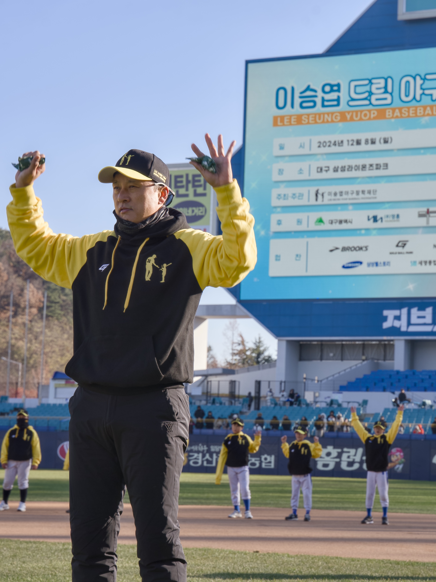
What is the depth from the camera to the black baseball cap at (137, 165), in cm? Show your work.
Edges: (99, 172), (169, 175)
Real span across the view ≈ 23.7 cm
Span in pixels = √((169 − 99)² + (175 − 172)²) = 70 px
Focal length ≈ 1530 px
Depth = focal length × real span ÷ span in pixels = 1530 × 23.7 ÷ 70 = 518.0 cm
